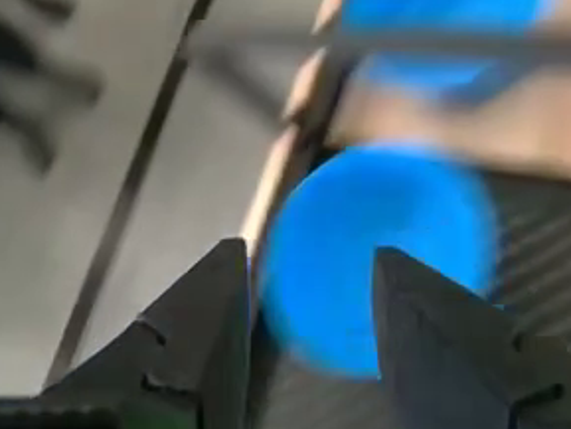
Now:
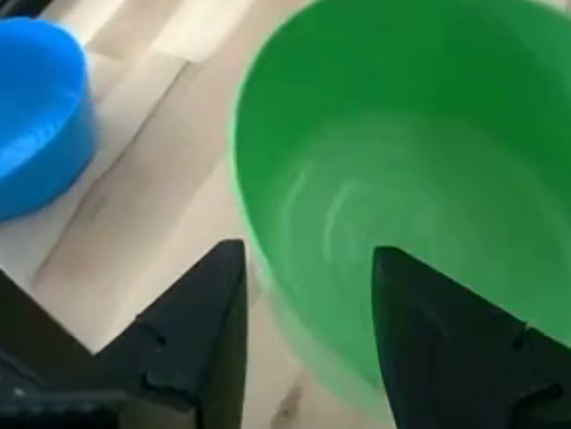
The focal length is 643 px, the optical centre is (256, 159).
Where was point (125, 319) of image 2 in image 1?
out of view
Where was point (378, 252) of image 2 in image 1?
on the gripper
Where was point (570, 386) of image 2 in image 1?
on the gripper
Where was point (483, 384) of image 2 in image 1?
on the gripper
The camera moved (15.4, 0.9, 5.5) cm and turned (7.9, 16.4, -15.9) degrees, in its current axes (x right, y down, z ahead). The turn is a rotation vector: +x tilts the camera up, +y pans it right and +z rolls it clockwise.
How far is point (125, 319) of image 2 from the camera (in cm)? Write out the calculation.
In image 1: out of view, so can't triangulate
Depth ≈ 29.6 cm
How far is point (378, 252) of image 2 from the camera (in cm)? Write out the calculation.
In image 1: it moves with the camera, so can't triangulate
Depth ≈ 10.5 cm
